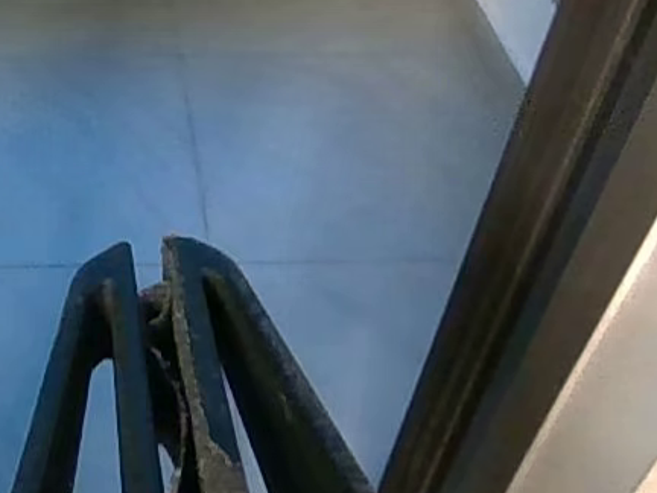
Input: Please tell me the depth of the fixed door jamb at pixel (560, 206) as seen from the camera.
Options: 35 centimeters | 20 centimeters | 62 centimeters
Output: 62 centimeters
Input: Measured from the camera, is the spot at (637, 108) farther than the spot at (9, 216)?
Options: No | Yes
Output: No
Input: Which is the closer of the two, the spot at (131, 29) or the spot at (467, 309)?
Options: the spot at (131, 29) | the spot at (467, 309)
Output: the spot at (467, 309)
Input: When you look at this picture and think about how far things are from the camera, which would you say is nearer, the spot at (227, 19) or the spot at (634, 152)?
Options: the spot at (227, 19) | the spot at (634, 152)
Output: the spot at (634, 152)
